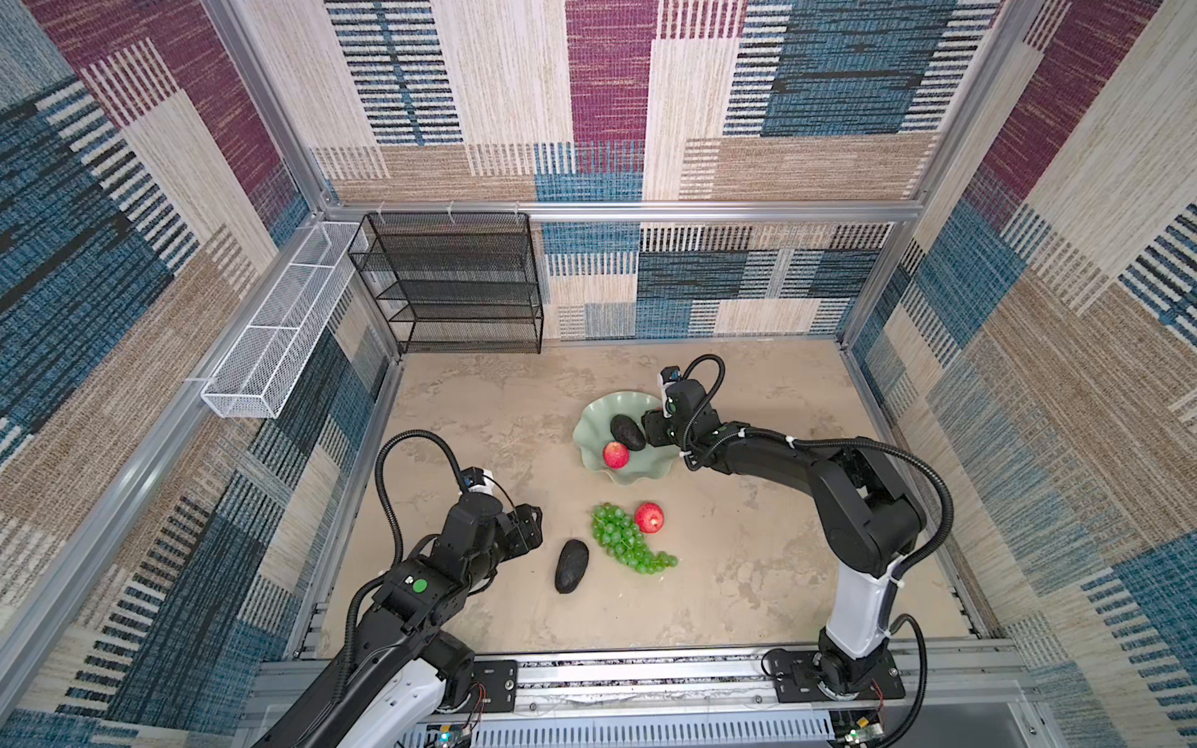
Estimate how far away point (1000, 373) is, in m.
0.788
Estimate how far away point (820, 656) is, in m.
0.678
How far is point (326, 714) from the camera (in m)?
0.448
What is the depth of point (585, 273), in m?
1.118
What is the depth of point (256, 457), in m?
0.778
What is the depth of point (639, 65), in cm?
77.3
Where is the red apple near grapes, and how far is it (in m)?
(649, 517), 0.878 m
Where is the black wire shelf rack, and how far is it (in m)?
(443, 283), 1.122 m
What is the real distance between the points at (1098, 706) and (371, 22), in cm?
144.1
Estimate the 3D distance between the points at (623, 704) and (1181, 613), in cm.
71.1
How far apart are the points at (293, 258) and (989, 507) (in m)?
1.295
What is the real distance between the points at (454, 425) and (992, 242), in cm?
108.4
